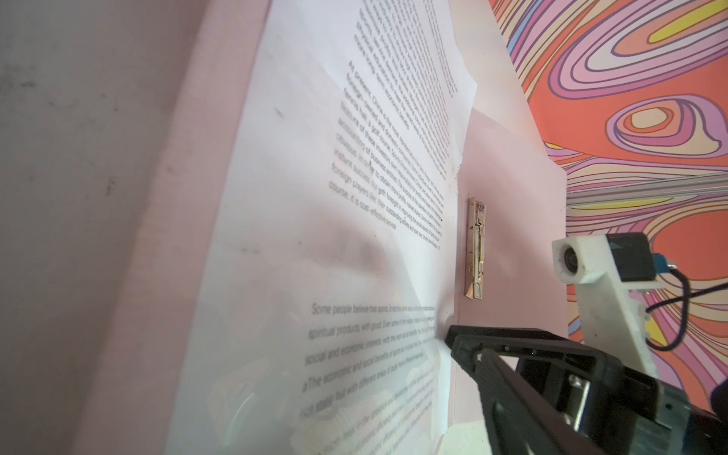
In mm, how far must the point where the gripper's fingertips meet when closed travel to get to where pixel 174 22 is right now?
144

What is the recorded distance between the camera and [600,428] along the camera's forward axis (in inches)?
5.96

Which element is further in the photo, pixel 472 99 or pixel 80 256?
pixel 472 99

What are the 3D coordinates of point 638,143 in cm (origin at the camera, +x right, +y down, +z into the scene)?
(63.5, -17.5, 59.2)

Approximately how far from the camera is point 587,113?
21.77 inches

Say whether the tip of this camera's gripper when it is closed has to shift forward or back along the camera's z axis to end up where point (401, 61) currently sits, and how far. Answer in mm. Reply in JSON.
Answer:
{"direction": "forward", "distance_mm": 68}

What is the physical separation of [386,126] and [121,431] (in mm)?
157

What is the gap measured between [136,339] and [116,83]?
81 mm

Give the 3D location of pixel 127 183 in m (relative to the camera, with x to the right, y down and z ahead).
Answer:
(-0.082, -0.013, 0.087)

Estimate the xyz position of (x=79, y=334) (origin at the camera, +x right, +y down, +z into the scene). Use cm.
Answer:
(-8.8, 3.2, 7.8)

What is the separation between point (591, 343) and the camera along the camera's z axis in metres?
0.193

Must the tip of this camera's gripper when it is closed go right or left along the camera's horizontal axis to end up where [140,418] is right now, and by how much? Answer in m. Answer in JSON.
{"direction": "left", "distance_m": 0.074}

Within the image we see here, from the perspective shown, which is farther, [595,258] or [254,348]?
[595,258]

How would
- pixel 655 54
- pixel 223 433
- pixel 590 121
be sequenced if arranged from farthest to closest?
pixel 590 121 → pixel 655 54 → pixel 223 433

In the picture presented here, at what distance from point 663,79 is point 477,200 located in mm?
511

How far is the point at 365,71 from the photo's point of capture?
0.132 metres

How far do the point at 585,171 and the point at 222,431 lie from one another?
0.927m

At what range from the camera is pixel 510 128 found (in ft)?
1.369

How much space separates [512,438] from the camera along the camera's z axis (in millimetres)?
79

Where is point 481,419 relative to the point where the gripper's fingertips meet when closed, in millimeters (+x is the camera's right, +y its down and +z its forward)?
(125, 144, 178)

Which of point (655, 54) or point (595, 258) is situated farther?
point (655, 54)

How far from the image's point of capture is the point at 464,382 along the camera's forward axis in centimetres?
24.7

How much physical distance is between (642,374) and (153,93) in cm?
27.3

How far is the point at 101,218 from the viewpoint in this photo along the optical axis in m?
0.083

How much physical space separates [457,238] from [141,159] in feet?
0.748

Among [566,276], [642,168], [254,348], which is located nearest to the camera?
[254,348]

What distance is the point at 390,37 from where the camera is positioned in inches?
6.00
